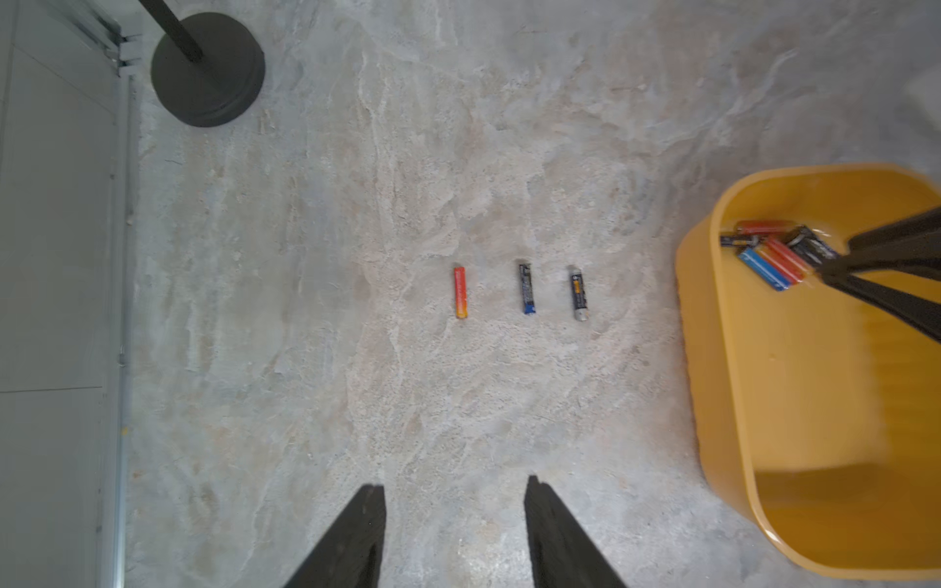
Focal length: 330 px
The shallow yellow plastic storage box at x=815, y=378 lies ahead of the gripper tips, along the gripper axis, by 14.7 centimeters.
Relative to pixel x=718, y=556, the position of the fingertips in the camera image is higher.
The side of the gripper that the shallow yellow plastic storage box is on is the right.
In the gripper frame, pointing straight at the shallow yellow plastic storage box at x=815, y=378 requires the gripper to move down.
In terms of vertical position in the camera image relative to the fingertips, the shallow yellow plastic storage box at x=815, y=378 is further up.
